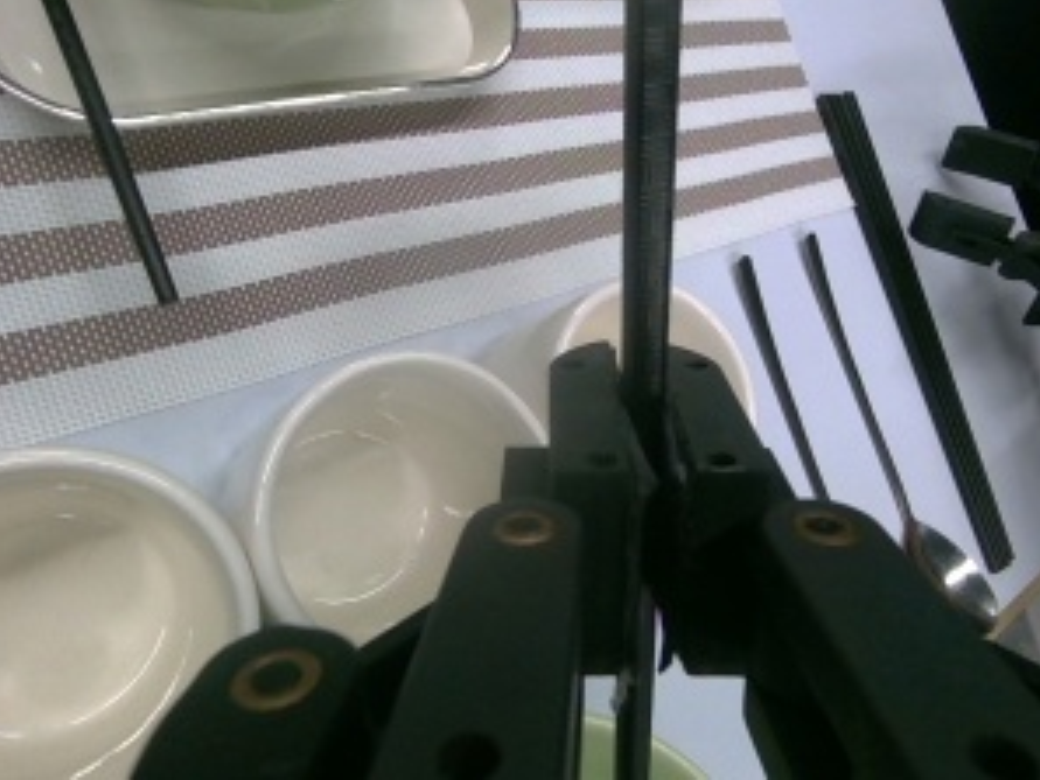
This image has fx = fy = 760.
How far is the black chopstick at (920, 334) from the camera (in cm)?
36.0
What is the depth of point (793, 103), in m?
0.345
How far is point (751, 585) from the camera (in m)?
0.078
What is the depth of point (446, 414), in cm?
17.3
